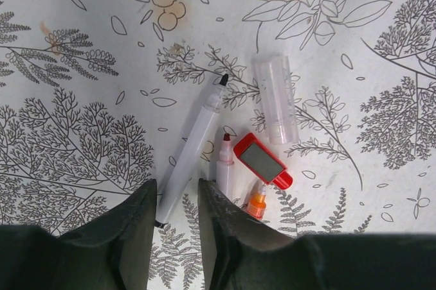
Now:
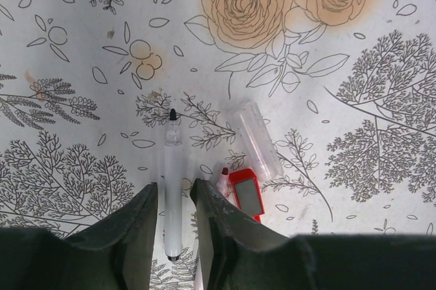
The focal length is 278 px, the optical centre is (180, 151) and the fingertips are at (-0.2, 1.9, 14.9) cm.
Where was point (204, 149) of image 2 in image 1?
[228, 109]
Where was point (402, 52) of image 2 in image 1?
out of view
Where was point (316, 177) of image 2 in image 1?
[347, 141]
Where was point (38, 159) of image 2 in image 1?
[53, 119]
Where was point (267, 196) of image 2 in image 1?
[293, 161]
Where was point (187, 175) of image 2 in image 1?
[209, 137]
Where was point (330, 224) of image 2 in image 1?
[359, 193]
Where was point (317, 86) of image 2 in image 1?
[353, 38]
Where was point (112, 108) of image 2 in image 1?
[131, 63]
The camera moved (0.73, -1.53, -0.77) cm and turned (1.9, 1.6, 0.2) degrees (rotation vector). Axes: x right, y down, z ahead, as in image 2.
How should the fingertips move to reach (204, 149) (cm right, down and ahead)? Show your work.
Match in image 1: (228, 109)
Lens distortion: small
Corrected for the turn = (228, 109) rotated by (-1.9, -1.6, -0.2) degrees = (220, 118)
Parallax in y = 118 - 149 = -31 px
Pixels from centre = 118 - 151 = -33 px
Depth = (focal length * move down - pixels from centre * move ahead) / parallax = (278 * (-1.53) - (-33) * (-0.77)) / (-31) = (-425.34 - 25.41) / (-31) = -450.75 / (-31) = 14.5 cm
Right of the camera = (x - centre x) * depth / focal length = (204 - 180) * 14.5 / 278 = 1.3 cm
Down from the camera = (y - centre y) * depth / focal length = (149 - 151) * 14.5 / 278 = -0.1 cm
From the fingertips = (right, down, depth) - fingertips = (1.3, -0.1, 14.5) - (-0.2, 1.9, 14.9) = (1.5, -2.0, -0.4) cm
If I closed now, would that point be between the fingertips? maybe
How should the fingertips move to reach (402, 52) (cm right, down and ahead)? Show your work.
Match in image 1: out of view, so can't triangulate
Depth ≈ 13.0 cm
Right of the camera ≈ 10.6 cm
Down from the camera ≈ -4.7 cm
From the fingertips = (right, down, depth) - fingertips = (10.6, -4.7, 13.0) - (-0.2, 1.9, 14.9) = (10.8, -6.6, -1.9) cm
If I closed now, would that point be between the fingertips? no
